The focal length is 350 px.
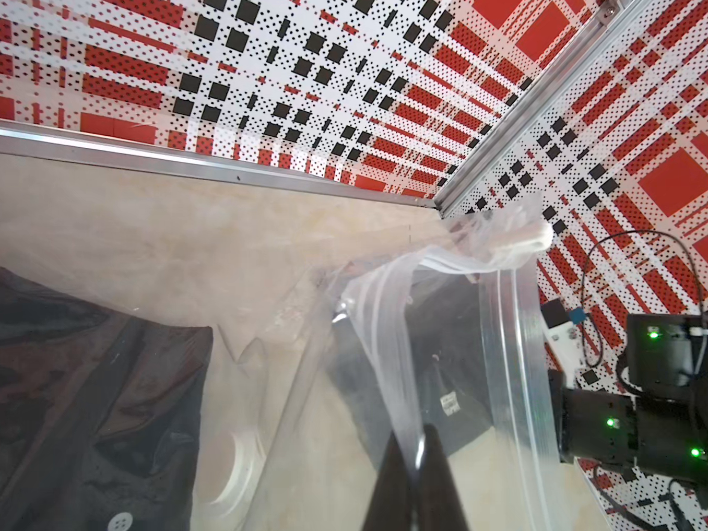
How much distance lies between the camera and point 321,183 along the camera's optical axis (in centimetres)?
57.2

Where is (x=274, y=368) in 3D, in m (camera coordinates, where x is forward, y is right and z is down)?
(0.365, -0.073, 0.093)

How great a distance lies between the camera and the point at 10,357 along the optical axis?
0.264 m

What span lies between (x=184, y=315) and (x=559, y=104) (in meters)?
0.645

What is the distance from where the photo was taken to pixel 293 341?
38.9 cm

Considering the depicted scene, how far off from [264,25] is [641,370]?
0.493m

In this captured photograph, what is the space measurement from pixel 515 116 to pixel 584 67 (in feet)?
0.432

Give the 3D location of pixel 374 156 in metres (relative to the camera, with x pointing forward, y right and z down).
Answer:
(0.609, 0.039, -0.179)

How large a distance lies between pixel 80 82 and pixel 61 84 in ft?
0.051

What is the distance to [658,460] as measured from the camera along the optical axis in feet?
0.848

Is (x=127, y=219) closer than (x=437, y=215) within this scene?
Yes

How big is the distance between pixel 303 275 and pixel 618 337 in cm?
50.1

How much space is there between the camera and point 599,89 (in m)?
0.517

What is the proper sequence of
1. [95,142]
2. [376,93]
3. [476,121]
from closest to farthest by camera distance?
1. [95,142]
2. [376,93]
3. [476,121]

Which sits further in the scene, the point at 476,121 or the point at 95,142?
the point at 476,121

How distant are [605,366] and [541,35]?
0.512 m

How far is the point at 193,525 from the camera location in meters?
0.277

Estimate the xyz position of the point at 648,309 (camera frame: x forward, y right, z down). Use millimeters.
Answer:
(478, 453, 65)

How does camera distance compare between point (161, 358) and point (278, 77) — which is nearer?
point (161, 358)

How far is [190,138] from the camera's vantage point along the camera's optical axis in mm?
479

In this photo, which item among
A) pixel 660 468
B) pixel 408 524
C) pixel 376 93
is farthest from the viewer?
pixel 376 93

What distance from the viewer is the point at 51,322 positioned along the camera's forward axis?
11.22 inches

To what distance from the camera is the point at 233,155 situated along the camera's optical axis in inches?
20.24
